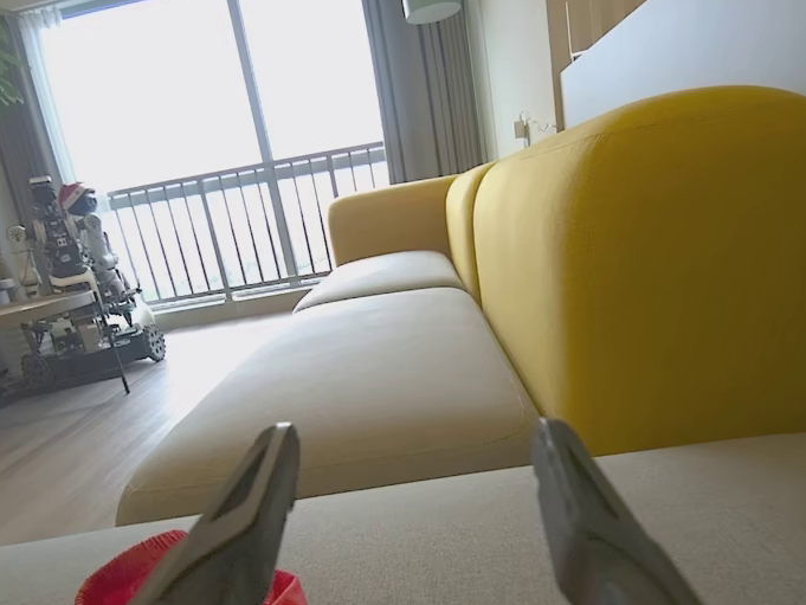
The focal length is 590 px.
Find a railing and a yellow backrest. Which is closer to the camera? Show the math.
Railing: at (213, 245), depth ~ 380.4 cm
Yellow backrest: at (671, 221), depth ~ 56.2 cm
Compare the depths: 56.2 < 380.4
Answer: yellow backrest
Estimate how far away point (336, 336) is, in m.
1.201
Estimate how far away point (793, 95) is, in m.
0.552
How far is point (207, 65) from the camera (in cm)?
357.0
